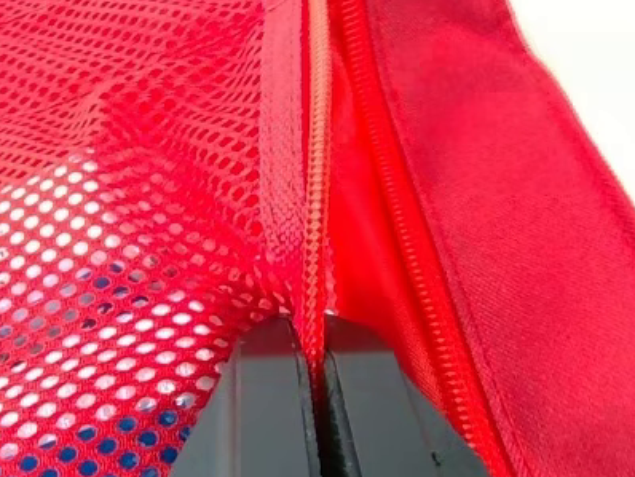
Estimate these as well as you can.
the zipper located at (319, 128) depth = 10.7 cm
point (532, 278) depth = 11.5 cm
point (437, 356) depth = 10.1 cm
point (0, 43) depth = 15.4 cm
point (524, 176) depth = 13.0 cm
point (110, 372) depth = 9.5 cm
